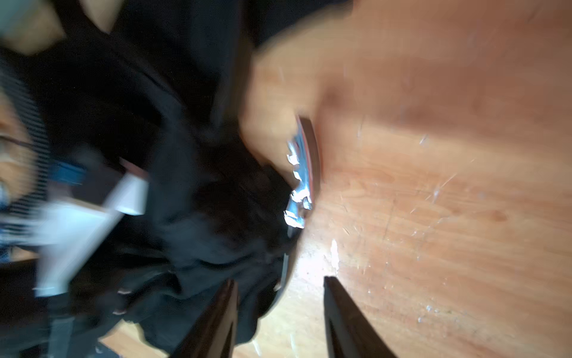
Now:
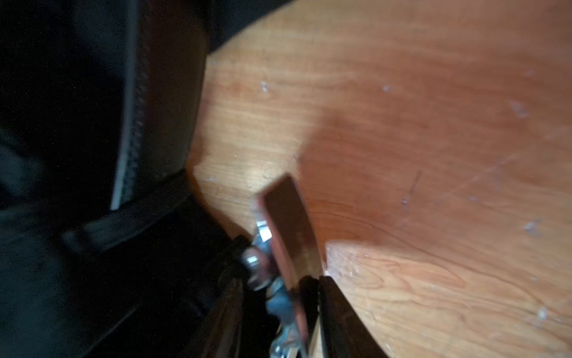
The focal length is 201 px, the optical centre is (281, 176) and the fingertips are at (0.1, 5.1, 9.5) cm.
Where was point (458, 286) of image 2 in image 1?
[389, 182]
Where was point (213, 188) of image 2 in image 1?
[252, 136]
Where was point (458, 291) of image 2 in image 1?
[390, 185]
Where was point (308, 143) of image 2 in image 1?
[313, 104]
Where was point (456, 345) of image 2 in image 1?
[392, 220]
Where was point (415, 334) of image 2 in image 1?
[369, 217]
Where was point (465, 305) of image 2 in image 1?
[395, 194]
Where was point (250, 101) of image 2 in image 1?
[275, 85]
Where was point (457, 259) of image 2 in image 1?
[387, 165]
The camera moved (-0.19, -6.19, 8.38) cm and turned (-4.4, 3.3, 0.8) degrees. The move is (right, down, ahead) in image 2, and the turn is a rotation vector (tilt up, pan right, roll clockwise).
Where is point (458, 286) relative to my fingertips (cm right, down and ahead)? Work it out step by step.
Same point in image 1: (389, 182)
Lens distortion: small
Corrected for the turn = (389, 182) rotated by (4.4, -3.3, -0.8) degrees = (375, 165)
Disparity in y = 165 - 286 = -121 px
Pixels from centre = 165 - 176 = -11 px
Depth = (focal length × move down - pixels from centre × move ahead) / disparity = (201 × (-6.19) - (-11) × 8.38) / (-121) = (-1244.19 - (-92.18)) / (-121) = -1152.01 / (-121) = 9.5 cm
Right of the camera ≈ 8.4 cm
Down from the camera ≈ 4.9 cm
Offset = (right, down, depth) - fingertips = (8.4, 4.9, 9.5) - (0.1, 5.1, 9.5) = (8.3, -0.2, 0.0) cm
Between the fingers? no
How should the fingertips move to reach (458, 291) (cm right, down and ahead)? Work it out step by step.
Same point in image 1: (390, 185)
Lens distortion: small
Corrected for the turn = (390, 185) rotated by (4.4, -3.3, -0.8) degrees = (375, 168)
Disparity in y = 168 - 291 = -123 px
Pixels from centre = 168 - 176 = -8 px
Depth = (focal length × move down - pixels from centre × move ahead) / disparity = (201 × (-6.19) - (-8) × 8.38) / (-123) = (-1244.19 - (-67.04)) / (-123) = -1177.15 / (-123) = 9.6 cm
Right of the camera ≈ 8.5 cm
Down from the camera ≈ 5.1 cm
Offset = (right, down, depth) - fingertips = (8.5, 5.1, 9.6) - (0.1, 5.1, 9.5) = (8.4, 0.0, 0.1) cm
Between the fingers? no
